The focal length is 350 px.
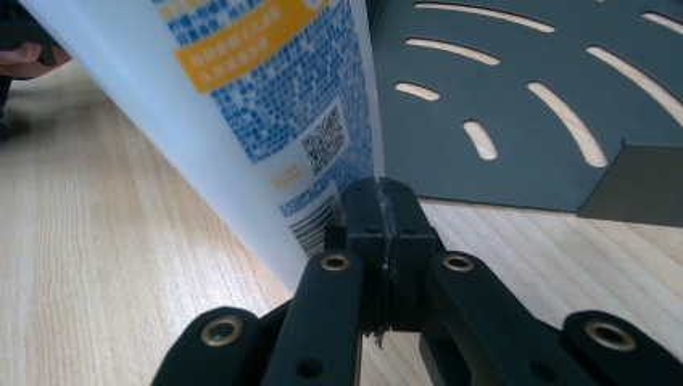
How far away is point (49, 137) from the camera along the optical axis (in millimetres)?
226

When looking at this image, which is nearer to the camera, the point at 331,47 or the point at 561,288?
the point at 331,47

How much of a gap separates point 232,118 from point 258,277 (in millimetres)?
94

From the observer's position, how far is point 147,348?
132mm

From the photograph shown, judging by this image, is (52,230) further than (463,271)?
Yes

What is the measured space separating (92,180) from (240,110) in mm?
180

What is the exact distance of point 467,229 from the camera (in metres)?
0.14

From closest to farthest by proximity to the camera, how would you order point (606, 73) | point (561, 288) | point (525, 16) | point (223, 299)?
point (561, 288), point (223, 299), point (606, 73), point (525, 16)

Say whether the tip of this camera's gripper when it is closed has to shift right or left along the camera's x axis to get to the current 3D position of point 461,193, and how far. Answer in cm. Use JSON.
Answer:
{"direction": "right", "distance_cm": 4.0}

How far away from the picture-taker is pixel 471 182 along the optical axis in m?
0.14

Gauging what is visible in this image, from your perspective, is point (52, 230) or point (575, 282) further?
point (52, 230)

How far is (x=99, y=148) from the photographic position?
0.685ft

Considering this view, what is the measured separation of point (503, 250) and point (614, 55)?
0.407ft

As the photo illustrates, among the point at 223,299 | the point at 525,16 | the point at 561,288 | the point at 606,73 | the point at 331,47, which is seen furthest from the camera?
the point at 525,16

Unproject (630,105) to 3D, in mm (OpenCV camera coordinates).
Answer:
(127, -38, 152)

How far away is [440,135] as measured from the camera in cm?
16.3

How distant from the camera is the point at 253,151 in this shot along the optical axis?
0.218 feet

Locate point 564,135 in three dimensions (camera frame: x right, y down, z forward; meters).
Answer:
(0.096, -0.024, 0.150)

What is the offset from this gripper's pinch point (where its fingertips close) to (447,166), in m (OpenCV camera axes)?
(0.037, -0.018, 0.040)

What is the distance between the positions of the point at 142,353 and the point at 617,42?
0.850 feet

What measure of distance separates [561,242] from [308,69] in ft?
0.37

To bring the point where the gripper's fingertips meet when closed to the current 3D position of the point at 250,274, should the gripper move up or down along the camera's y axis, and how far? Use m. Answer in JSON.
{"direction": "down", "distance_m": 0.027}

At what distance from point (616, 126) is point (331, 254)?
14.7 centimetres

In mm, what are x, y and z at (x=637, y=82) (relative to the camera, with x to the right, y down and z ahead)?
(136, -50, 159)

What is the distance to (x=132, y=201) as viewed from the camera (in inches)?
7.00

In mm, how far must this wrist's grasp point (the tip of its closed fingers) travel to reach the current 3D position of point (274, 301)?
49

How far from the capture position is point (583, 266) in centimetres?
12.0
